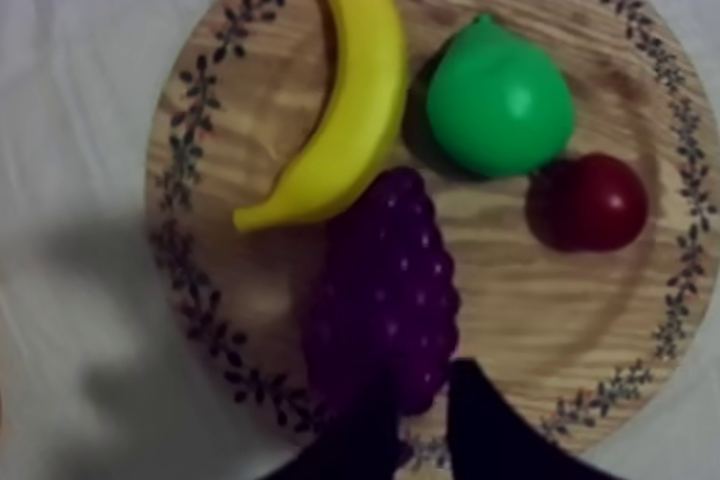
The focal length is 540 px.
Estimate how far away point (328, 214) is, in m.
0.249
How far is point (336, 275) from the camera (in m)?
0.230
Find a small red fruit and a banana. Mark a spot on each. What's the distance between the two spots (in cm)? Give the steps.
Small red fruit: at (597, 203), depth ≈ 24.2 cm
Banana: at (339, 119), depth ≈ 23.5 cm
Gap in the image plane ≈ 12.5 cm
Depth gap = 24.2 - 23.5 = 0.7 cm
Distance = sqrt(gap in the image plane^2 + depth gap^2) = sqrt(12.5^2 + 0.7^2) = 12.5 cm
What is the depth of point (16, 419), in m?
0.246
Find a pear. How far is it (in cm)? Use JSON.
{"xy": [500, 101], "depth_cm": 21.9}
